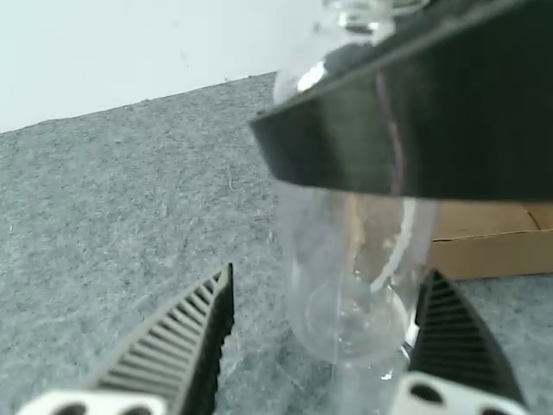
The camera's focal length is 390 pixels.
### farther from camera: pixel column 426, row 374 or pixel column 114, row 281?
pixel column 114, row 281

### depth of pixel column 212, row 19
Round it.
39 cm

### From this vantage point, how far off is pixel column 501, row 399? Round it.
7 cm

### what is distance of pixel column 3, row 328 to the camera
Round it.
25 cm

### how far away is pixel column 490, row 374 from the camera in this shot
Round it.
8 cm

